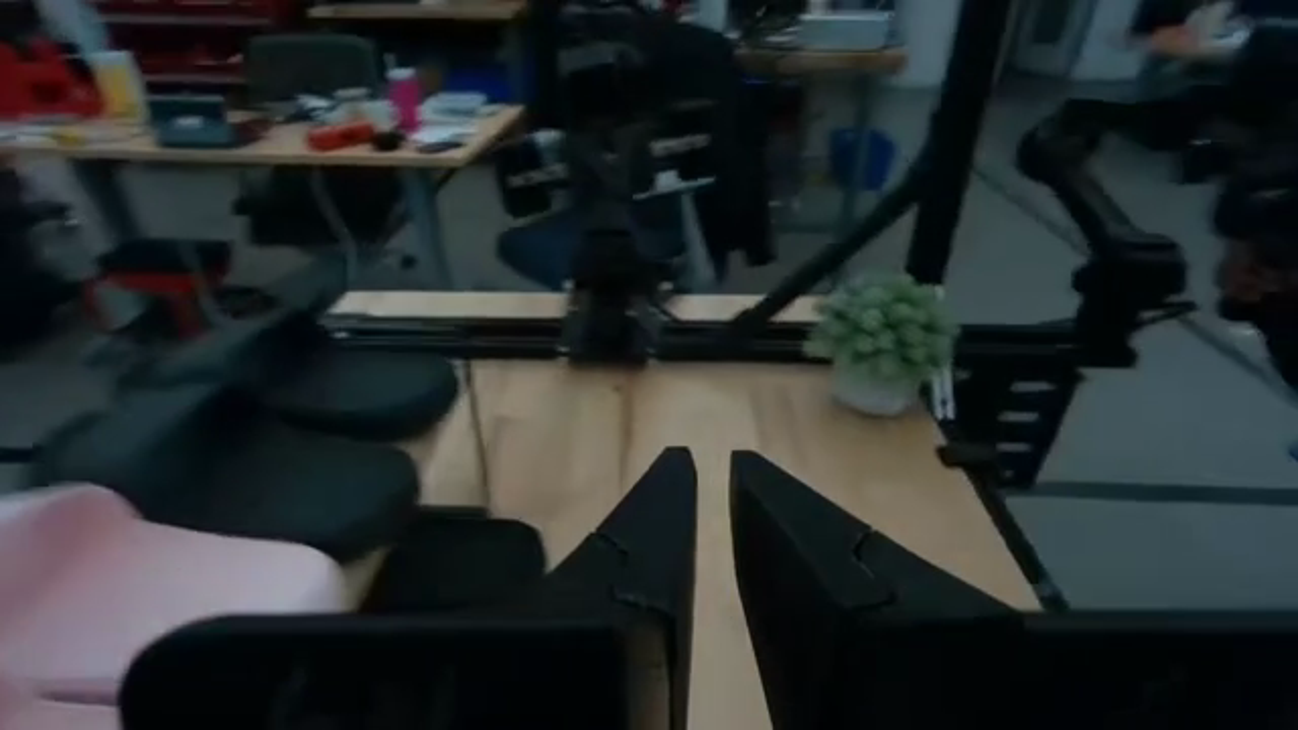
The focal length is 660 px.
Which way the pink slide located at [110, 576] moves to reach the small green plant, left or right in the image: right.
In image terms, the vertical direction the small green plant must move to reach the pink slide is down.
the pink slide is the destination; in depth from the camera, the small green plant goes closer
